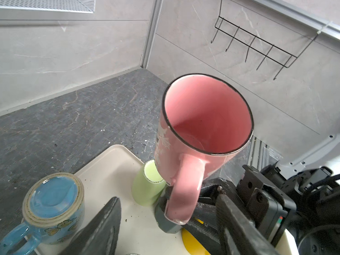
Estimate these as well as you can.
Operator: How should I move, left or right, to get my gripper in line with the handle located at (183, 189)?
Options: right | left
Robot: right
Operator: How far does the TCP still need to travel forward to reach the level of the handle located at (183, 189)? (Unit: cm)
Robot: 1.2 cm.
